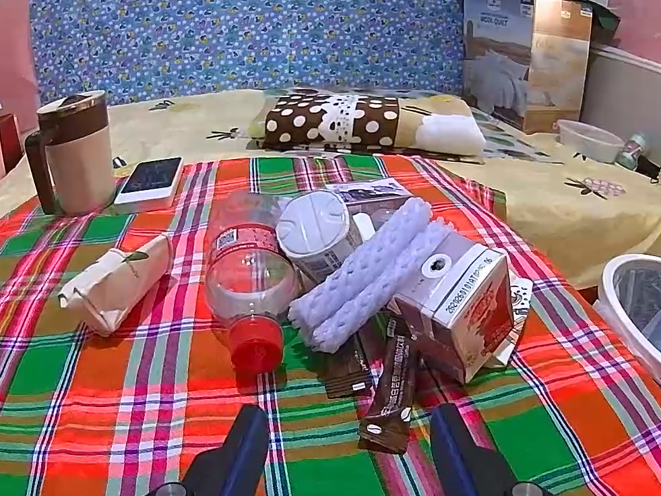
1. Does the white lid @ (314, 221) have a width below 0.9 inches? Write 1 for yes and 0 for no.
0
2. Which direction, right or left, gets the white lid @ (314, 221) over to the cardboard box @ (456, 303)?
right
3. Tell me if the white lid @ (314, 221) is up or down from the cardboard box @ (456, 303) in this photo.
up
